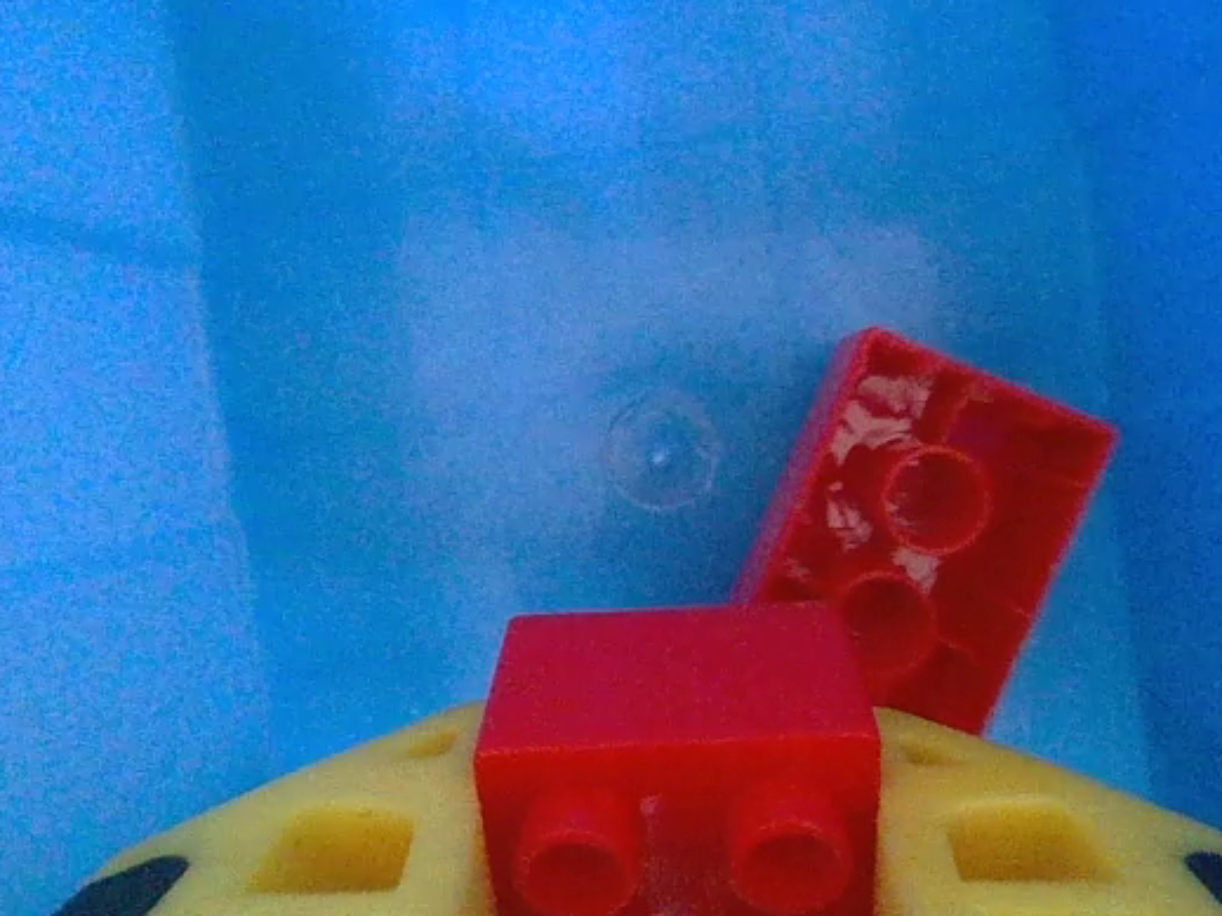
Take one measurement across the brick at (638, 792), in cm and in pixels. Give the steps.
True span: about 3.0 cm
Edges: (479, 792), (879, 792)
Span in the image = 879 - 479 = 400 px
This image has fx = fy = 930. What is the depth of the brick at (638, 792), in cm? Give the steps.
Distance = focal length * true span / span in the image = 930 * 3.0 / 400 = 7.0 cm
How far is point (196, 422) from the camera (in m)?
0.129
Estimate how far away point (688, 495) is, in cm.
13.2
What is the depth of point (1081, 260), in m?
0.129
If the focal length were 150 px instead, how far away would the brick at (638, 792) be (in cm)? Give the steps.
Distance = focal length * true span / span in the image = 150 * 3.0 / 400 = 1.1 cm
